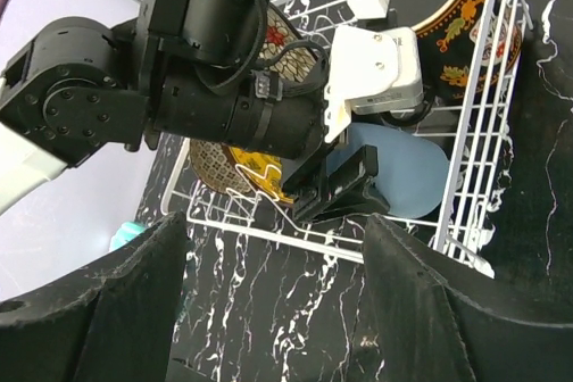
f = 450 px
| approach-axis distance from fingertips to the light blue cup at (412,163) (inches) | 6.1 |
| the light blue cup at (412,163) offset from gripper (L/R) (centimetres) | 11.4 right |
